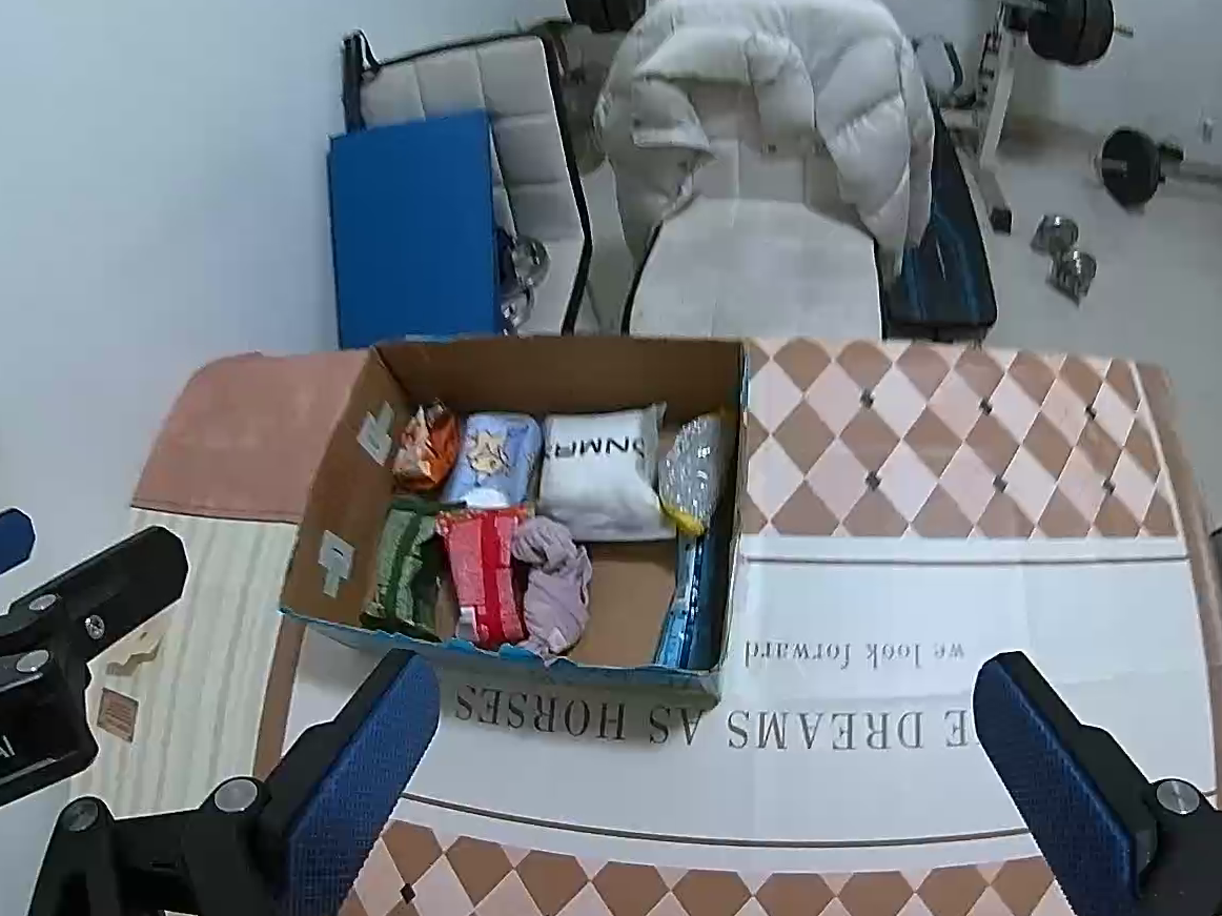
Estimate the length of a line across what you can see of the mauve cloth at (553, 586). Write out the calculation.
Actual size: about 4.8 cm
Opposite edges: (525, 588), (589, 585)
Size in pixels = sqrt((589 - 525)^2 + (588 - 585)^2) = 64 px
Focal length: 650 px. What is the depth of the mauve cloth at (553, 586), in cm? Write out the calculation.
Depth = focal length * actual size / size in pixels = 650 * 4.8 / 64 = 48.8 cm
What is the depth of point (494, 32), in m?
1.406
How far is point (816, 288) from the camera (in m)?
1.055
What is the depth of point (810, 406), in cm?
58.3
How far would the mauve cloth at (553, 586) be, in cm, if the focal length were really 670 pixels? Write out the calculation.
Depth = focal length * actual size / size in pixels = 670 * 4.8 / 64 = 50.2 cm
